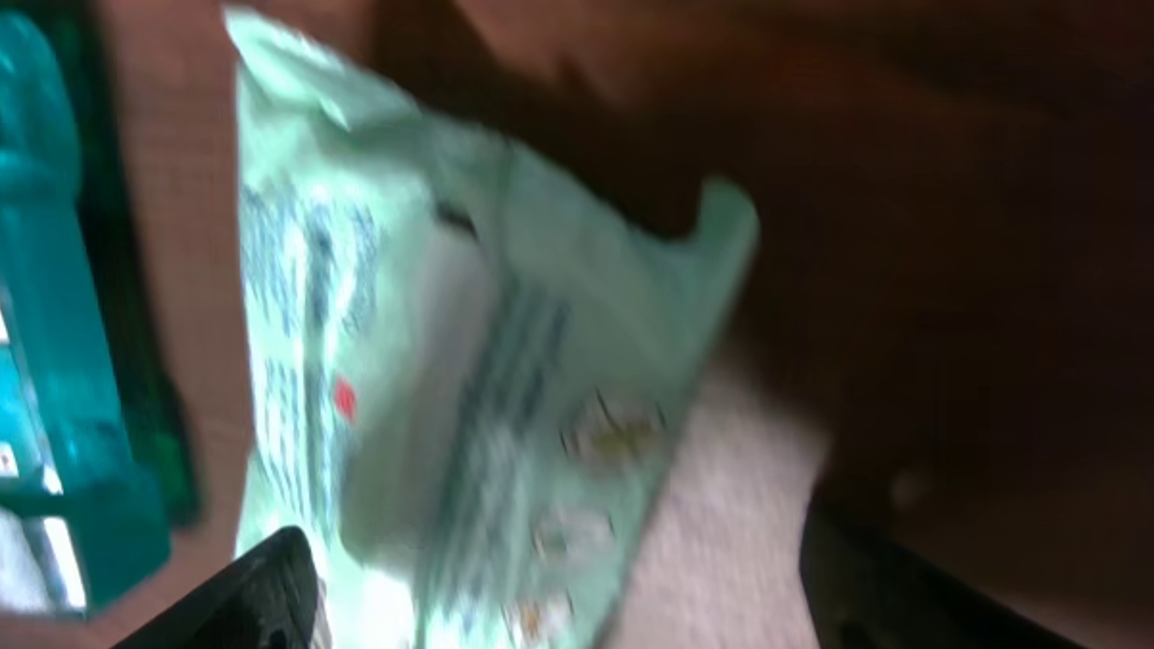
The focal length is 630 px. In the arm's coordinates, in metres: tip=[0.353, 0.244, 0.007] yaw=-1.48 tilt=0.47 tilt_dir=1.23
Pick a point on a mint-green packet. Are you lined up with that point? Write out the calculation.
Mint-green packet: at (484, 327)
Going straight down, the gripper lands at: (554, 554)
Offset right in the picture ≈ -0.007 m
Offset up in the picture ≈ 0.038 m
Picture right, in the arm's axes = (cos(yaw), sin(yaw)) = (cos(-1.48), sin(-1.48)) = (0.091, -0.996)
Picture up, in the arm's axes = (-sin(yaw), cos(yaw)) = (0.996, 0.091)
Move = offset right × picture right + offset up × picture up = -0.007 × (0.091, -0.996) + 0.038 × (0.996, 0.091) = (0.037, 0.010) m
Target = tip + move = (0.353, 0.244) + (0.037, 0.010) = (0.390, 0.254) m
Length of the move = √(0.037² + 0.010²) = 0.038 m
Lined up (within 0.02 m)? 0.038 ≥ 0.02, so no
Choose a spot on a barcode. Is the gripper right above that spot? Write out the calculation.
Barcode: at (2, 463)
Going straight down, the gripper lands at: (554, 554)
Offset right in the picture ≈ -0.123 m
Offset up in the picture ≈ -0.001 m
Picture right, in the arm's axes = (cos(yaw), sin(yaw)) = (cos(-1.48), sin(-1.48)) = (0.091, -0.996)
Picture up, in the arm's axes = (-sin(yaw), cos(yaw)) = (0.996, 0.091)
Move = offset right × picture right + offset up × picture up = -0.123 × (0.091, -0.996) + (-0.001) × (0.996, 0.091) = (-0.012, 0.122) m
Target = tip + move = (0.353, 0.244) + (-0.012, 0.122) = (0.341, 0.366) m
Length of the move = √((-0.012)² + 0.122²) = 0.123 m
Lined up (within 0.02 m)? 0.123 ≥ 0.02, so no
